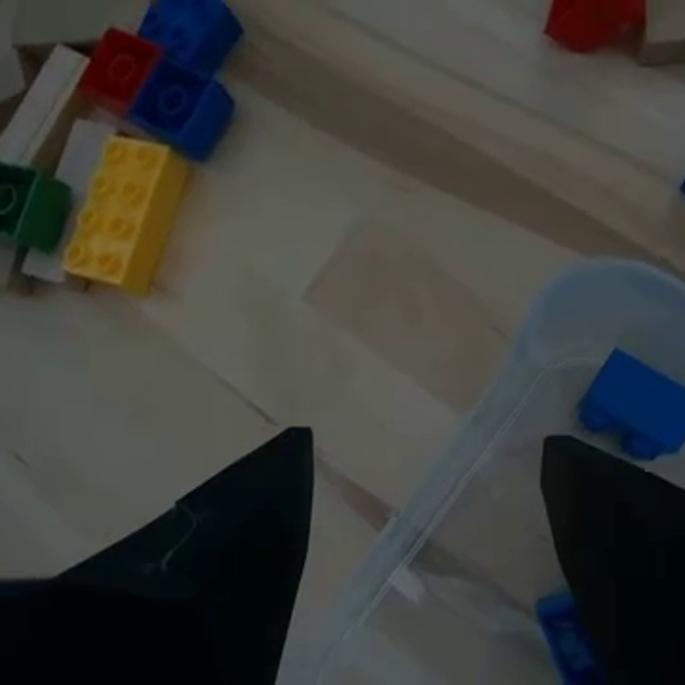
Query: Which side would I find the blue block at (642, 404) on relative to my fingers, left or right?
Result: Right
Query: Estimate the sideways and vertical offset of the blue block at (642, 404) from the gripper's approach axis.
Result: Right: 2.8 in; down: 1.1 in
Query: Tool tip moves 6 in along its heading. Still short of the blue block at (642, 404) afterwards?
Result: Nope
